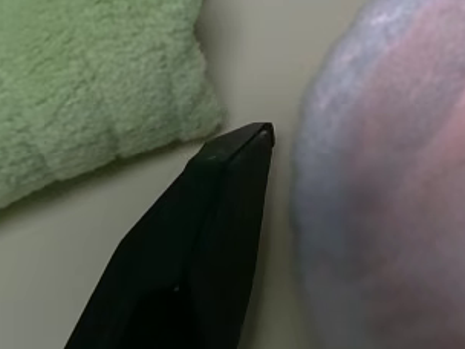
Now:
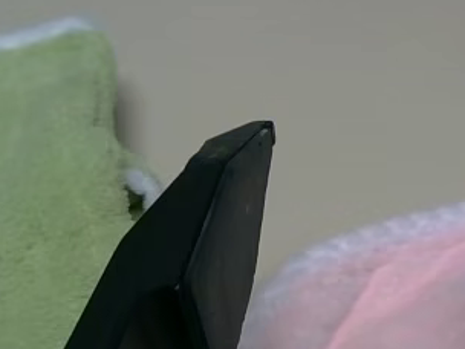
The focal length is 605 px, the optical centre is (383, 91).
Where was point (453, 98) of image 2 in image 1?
out of view
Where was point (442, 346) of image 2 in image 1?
out of view
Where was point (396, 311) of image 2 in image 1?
out of view
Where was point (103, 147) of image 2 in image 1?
out of view
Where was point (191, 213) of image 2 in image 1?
on the gripper
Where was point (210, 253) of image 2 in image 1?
on the gripper
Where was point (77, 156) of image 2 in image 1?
out of view
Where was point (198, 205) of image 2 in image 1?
on the gripper
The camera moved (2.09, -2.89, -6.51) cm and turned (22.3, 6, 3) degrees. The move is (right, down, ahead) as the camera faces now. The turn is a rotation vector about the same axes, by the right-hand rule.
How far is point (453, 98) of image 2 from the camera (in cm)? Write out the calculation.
Same point in image 1: out of view, so can't triangulate
Estimated depth: about 29.2 cm
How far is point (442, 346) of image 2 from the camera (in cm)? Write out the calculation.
Same point in image 1: out of view, so can't triangulate
Estimated depth: about 19.2 cm
